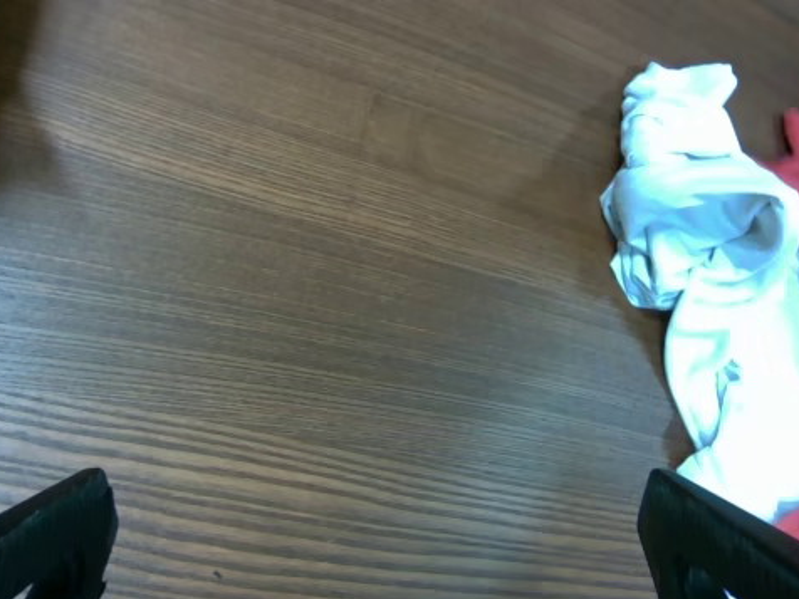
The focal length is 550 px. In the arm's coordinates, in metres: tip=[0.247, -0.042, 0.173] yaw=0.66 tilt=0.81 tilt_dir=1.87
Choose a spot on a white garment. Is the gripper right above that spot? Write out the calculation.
White garment: at (704, 215)
Where the gripper would land: (240, 475)
Gap right in the picture ≈ 0.286 m
Gap up in the picture ≈ 0.169 m
Picture right, in the arm's axes = (cos(yaw), sin(yaw)) = (cos(0.66), sin(0.66)) = (0.790, 0.613)
Picture up, in the arm's axes = (-sin(yaw), cos(yaw)) = (-0.613, 0.790)
Move = gap right × picture right + gap up × picture up = 0.286 × (0.790, 0.613) + 0.169 × (-0.613, 0.790) = (0.122, 0.309) m
Goal = tip + move = (0.247, -0.042) + (0.122, 0.309) = (0.369, 0.267) m
Distance to move = √(0.122² + 0.309²) = 0.332 m
Lined up (within 0.02 m)? 0.332 ≥ 0.02, so no
